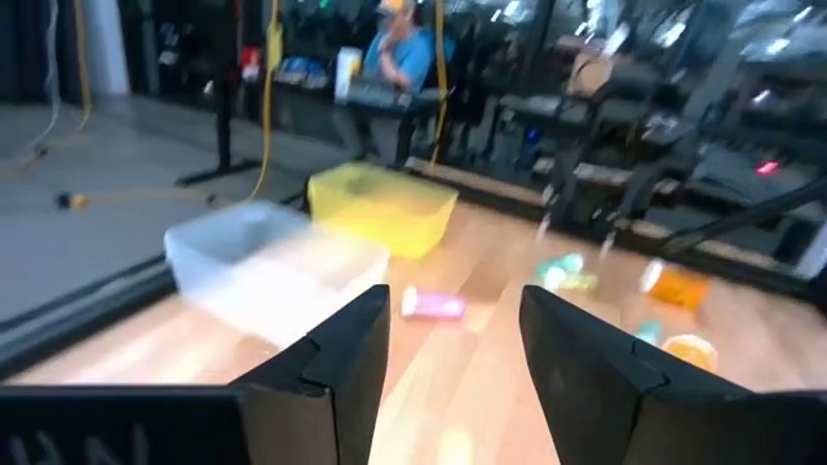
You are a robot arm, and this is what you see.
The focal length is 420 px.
The remaining forward travel before the fingers are even with the pink vial is twenty-nine centimetres.
